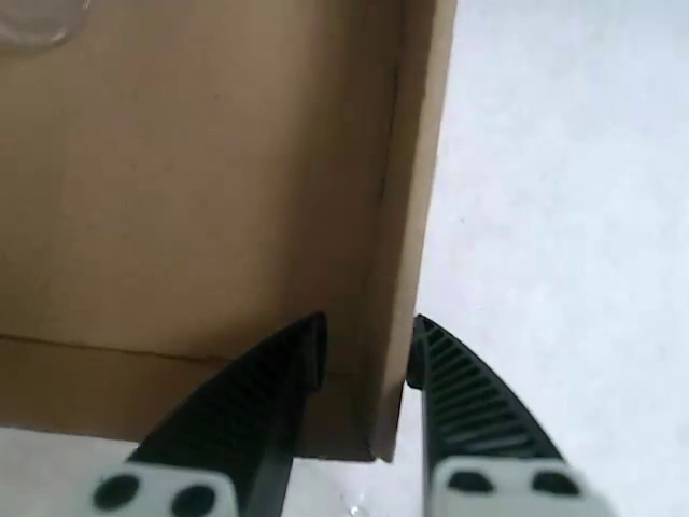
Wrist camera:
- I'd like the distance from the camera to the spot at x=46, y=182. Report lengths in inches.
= 6.0
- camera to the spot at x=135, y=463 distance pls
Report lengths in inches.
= 3.2
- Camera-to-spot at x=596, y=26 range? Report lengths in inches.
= 6.4
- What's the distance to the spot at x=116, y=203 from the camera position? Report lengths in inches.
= 6.1
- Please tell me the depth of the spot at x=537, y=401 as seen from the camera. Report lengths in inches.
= 6.5
